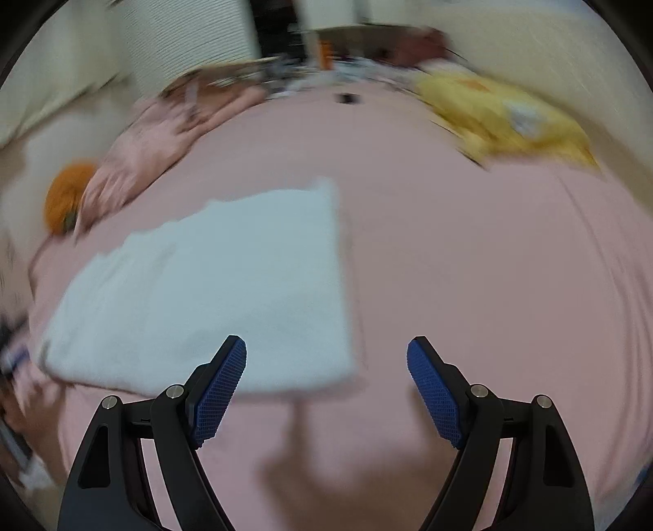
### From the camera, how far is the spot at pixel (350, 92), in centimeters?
Somewhere near 88 cm.

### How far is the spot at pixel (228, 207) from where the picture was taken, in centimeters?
About 34 cm from the camera.

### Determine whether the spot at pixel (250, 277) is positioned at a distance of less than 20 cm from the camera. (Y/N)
N

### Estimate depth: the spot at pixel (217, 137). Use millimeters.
Its depth is about 719 mm.

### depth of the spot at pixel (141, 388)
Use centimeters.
18 cm or so.

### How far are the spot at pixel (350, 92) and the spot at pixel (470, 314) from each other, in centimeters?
Roughly 108 cm.

